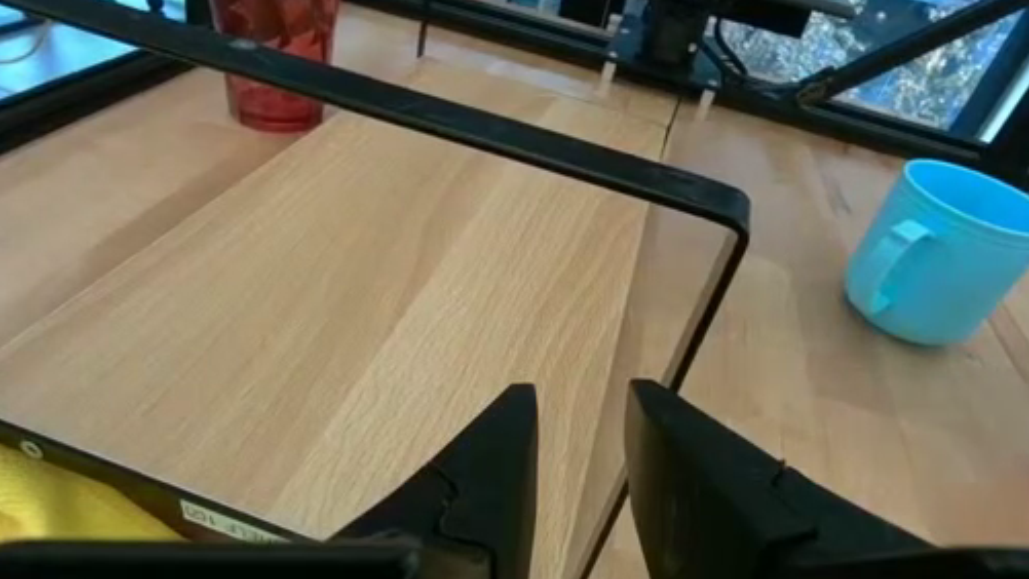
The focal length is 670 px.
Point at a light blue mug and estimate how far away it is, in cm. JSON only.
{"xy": [962, 230], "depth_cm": 36.2}
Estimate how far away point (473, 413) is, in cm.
23.9
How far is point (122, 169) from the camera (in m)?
0.39
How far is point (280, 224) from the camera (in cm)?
30.7
